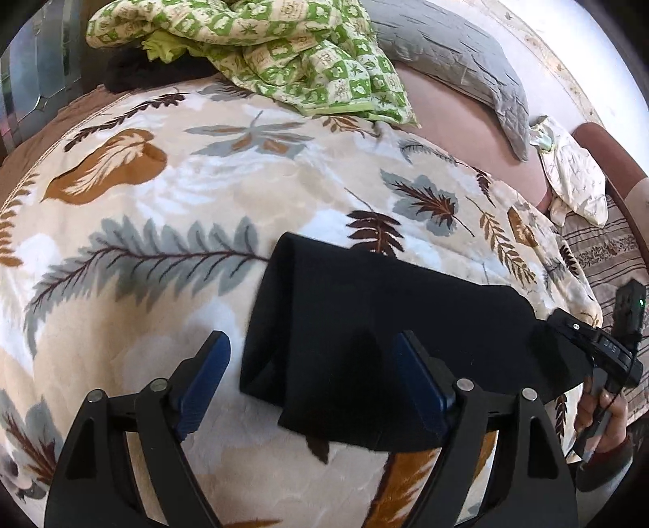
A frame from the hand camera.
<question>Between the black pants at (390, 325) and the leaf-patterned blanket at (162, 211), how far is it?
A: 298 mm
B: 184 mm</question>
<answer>B</answer>
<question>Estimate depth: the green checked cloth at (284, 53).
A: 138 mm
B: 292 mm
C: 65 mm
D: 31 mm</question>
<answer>B</answer>
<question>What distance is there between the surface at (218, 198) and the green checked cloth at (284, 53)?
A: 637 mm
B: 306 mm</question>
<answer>B</answer>
